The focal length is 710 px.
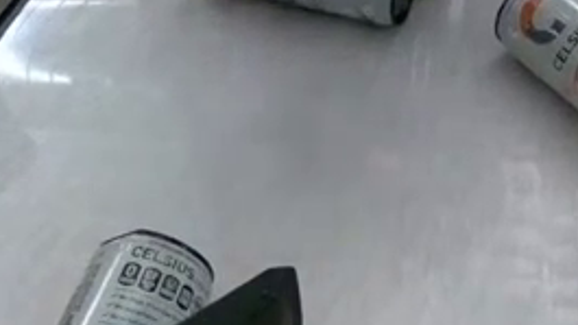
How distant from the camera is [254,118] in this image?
1.487 ft

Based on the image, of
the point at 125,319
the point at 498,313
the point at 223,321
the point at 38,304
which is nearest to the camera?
the point at 223,321

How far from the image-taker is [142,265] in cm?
32.1

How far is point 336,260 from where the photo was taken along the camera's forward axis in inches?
14.82

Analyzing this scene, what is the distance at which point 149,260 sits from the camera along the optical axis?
1.058 feet

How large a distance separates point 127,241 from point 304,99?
0.553ft

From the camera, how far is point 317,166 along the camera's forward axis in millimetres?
422

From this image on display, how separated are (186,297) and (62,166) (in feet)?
0.52

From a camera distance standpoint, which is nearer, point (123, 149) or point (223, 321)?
point (223, 321)

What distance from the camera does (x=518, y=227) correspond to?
37.5cm

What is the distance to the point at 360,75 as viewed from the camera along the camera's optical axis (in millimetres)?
469

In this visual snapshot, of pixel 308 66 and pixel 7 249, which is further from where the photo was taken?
pixel 308 66

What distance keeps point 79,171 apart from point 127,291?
14.5cm

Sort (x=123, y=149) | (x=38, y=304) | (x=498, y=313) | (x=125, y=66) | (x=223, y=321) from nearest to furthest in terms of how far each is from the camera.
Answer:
(x=223, y=321), (x=498, y=313), (x=38, y=304), (x=123, y=149), (x=125, y=66)

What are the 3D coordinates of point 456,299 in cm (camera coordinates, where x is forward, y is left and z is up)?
(35.2, -8.6, -7.0)

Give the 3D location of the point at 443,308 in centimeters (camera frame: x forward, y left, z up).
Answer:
(34.9, -7.8, -7.4)

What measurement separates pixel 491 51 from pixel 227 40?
7.13 inches

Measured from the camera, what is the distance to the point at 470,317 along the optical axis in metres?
0.34

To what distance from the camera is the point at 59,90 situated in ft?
1.60

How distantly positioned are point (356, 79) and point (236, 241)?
14.1 centimetres

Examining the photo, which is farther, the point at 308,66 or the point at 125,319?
the point at 308,66

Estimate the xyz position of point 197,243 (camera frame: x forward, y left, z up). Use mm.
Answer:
(395, 47, -44)

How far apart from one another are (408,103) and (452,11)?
0.327 feet
